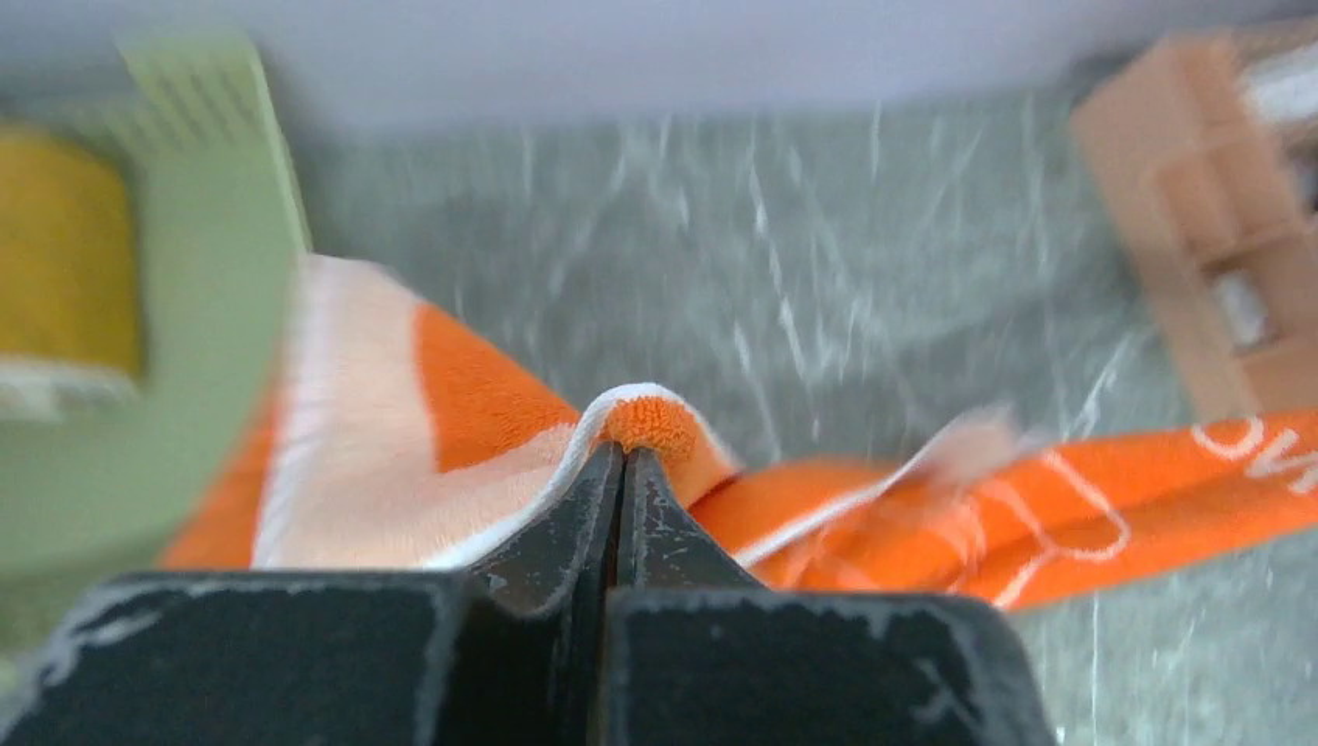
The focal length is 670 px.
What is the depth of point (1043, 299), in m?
0.528
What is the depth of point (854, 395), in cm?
47.4
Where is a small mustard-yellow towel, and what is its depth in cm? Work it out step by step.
Position in the image: (70, 338)
Edges: (70, 145), (70, 409)
Size in the image = 409 − 145 = 264 px
Physical size ≈ 14.3 cm
Depth = focal length × physical size / size in the image = 670 × 14.3 / 264 = 36.3 cm
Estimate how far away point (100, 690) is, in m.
0.031
